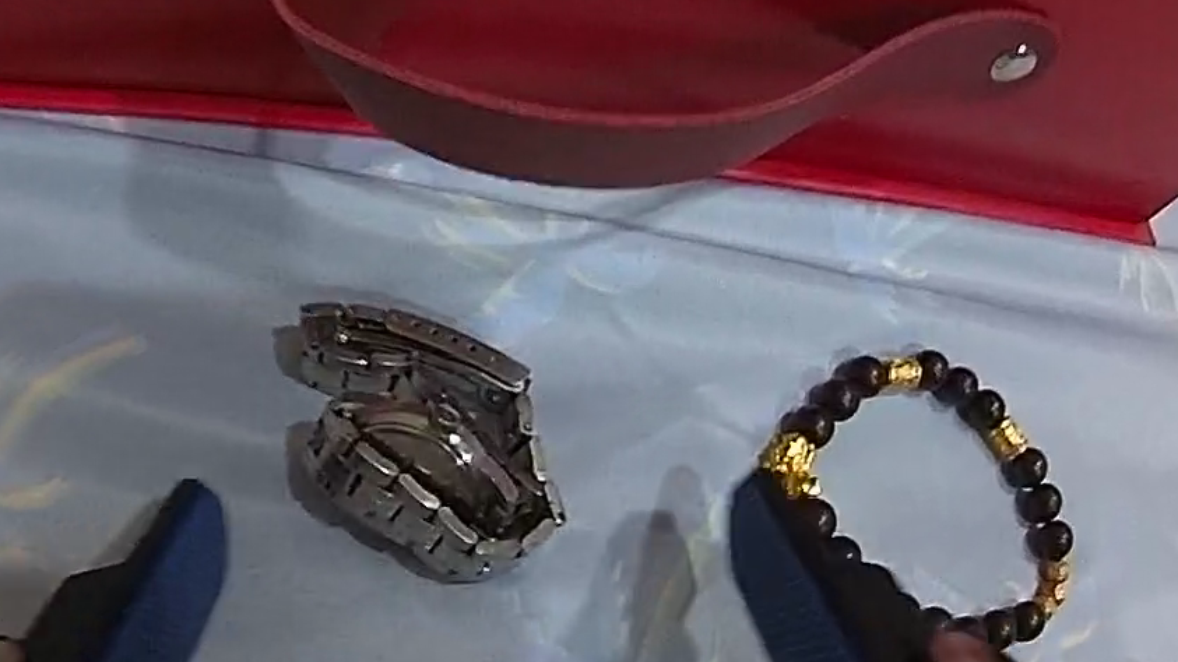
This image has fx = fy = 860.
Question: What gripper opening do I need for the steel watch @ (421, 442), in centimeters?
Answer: It measures about 3.5 cm.

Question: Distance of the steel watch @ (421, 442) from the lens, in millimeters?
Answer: 119 mm from the camera.

